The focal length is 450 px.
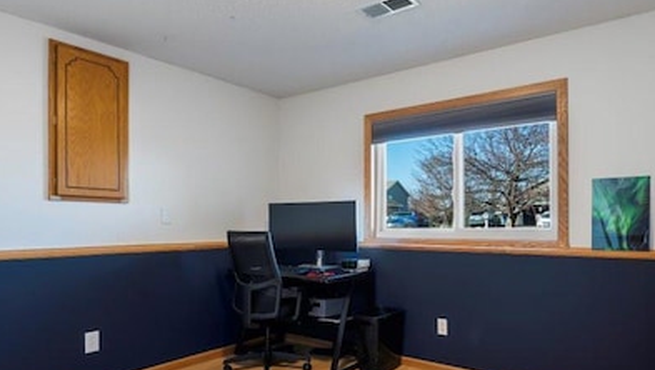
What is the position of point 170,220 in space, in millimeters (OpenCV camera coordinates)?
(-1213, 289, 3512)

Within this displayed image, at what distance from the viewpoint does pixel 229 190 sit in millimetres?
3977

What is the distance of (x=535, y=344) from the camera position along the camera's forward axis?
2805 millimetres

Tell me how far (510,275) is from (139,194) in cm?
269

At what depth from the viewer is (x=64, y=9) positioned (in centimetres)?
268

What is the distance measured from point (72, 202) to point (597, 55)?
3.44m

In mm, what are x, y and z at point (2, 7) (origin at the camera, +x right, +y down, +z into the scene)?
(-1835, -995, 2664)

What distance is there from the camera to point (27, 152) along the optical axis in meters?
2.76

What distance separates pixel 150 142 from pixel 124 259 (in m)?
0.88

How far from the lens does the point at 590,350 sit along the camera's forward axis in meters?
2.60

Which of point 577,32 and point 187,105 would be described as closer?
point 577,32

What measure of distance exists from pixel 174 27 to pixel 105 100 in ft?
2.38

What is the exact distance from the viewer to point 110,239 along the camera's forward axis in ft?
10.3

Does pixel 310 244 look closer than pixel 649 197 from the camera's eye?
No

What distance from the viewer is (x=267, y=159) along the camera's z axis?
437cm

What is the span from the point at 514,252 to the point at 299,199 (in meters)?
2.03

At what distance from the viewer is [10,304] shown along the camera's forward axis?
8.47 ft

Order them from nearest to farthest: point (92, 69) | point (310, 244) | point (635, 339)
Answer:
point (635, 339), point (92, 69), point (310, 244)

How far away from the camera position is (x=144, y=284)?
10.6ft

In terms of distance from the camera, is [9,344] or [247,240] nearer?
[9,344]

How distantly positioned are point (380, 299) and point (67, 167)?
2.42 m

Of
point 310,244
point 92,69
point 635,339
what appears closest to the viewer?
point 635,339

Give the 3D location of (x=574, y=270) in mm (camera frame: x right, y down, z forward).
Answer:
(1538, 539, 2698)
